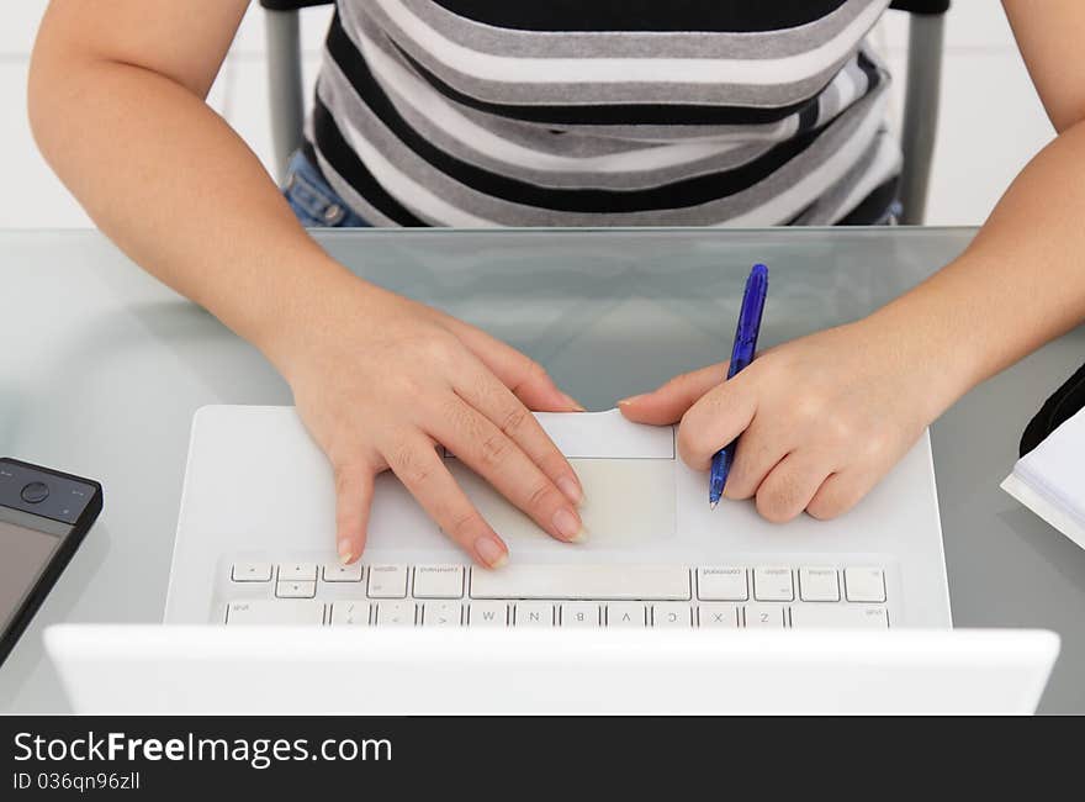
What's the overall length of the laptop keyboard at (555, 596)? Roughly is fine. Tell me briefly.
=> Approximately 25 cm.
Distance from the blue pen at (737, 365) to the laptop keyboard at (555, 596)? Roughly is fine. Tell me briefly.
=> Roughly 13 cm in a straight line.
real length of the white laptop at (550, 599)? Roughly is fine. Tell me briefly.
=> Maybe 37 cm.
